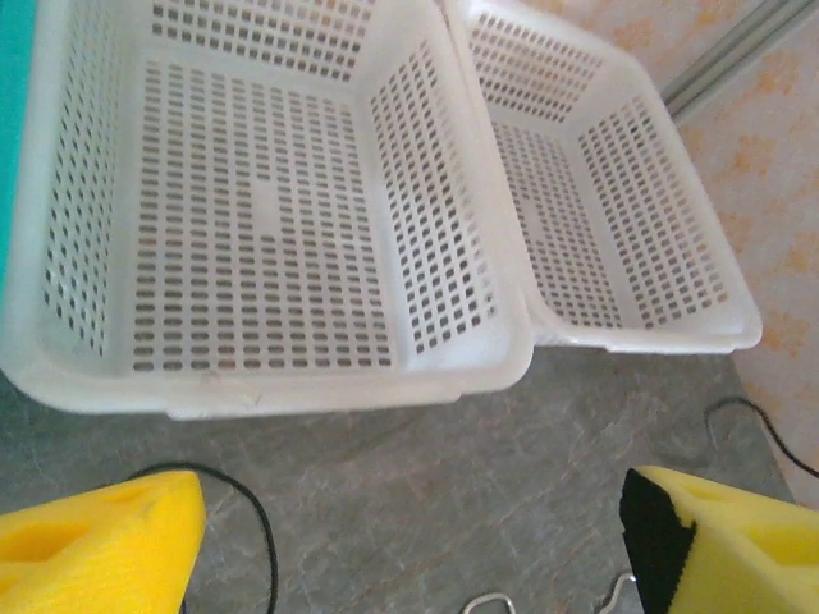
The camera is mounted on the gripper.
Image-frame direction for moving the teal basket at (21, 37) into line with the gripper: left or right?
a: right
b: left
a: right

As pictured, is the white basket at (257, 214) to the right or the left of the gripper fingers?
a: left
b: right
a: left

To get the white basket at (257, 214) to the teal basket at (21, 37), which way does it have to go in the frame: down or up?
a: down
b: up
b: up

